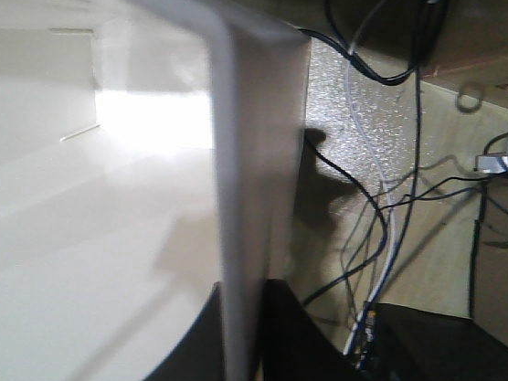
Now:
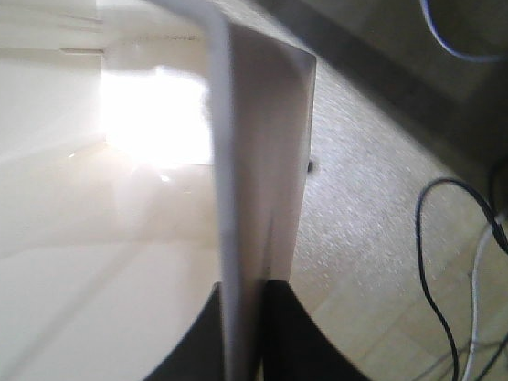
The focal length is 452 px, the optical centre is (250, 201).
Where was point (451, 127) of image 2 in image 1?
out of view
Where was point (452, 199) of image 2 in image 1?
hidden
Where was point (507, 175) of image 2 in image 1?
[336, 1]
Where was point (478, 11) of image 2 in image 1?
out of view
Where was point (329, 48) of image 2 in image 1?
out of view
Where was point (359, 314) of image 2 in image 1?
hidden
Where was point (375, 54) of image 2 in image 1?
out of view
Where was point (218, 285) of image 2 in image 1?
on the gripper
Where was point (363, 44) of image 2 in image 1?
out of view
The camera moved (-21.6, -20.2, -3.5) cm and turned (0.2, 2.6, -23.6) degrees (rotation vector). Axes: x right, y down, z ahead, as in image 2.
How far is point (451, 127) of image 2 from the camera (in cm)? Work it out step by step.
In image 1: out of view, so can't triangulate
Depth ≈ 78.0 cm
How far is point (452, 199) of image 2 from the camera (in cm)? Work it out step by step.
In image 1: hidden, so can't triangulate
Depth ≈ 80.2 cm
